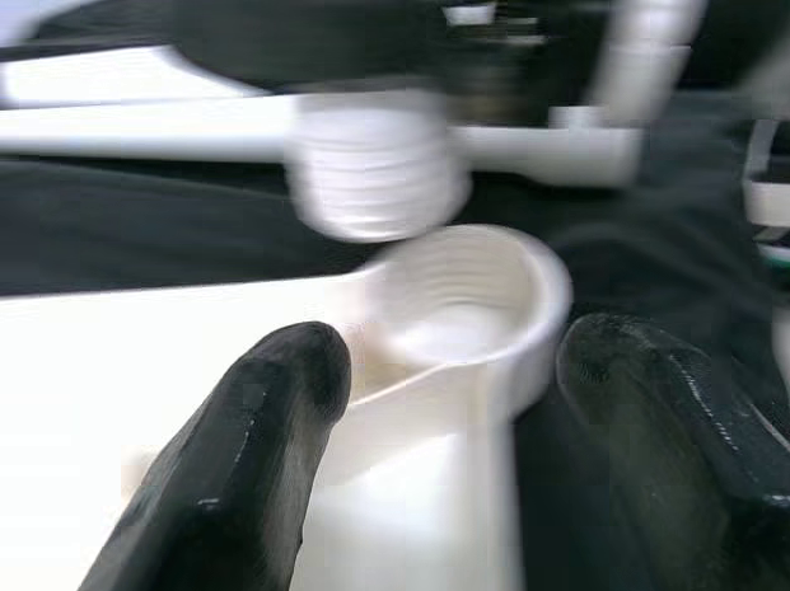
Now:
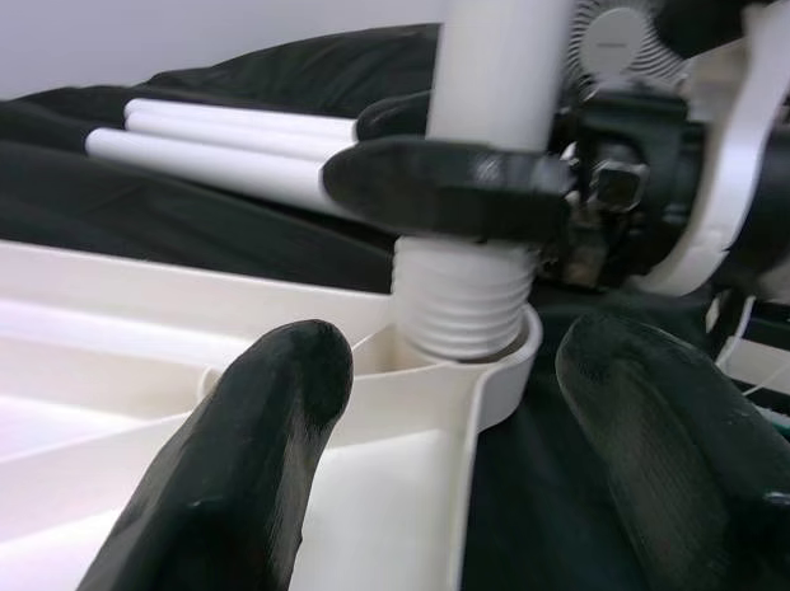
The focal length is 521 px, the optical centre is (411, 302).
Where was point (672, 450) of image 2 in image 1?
on the gripper
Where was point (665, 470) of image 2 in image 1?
on the gripper
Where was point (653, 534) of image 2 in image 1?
on the gripper
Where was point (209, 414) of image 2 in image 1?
on the gripper
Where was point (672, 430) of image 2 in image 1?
on the gripper
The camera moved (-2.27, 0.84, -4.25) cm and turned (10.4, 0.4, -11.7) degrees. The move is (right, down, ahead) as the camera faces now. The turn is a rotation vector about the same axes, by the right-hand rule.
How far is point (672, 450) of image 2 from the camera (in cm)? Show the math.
Same point in image 1: it moves with the camera, so can't triangulate
Depth ≈ 6.6 cm
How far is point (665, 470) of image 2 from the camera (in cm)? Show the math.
Same point in image 1: it moves with the camera, so can't triangulate
Depth ≈ 6.7 cm
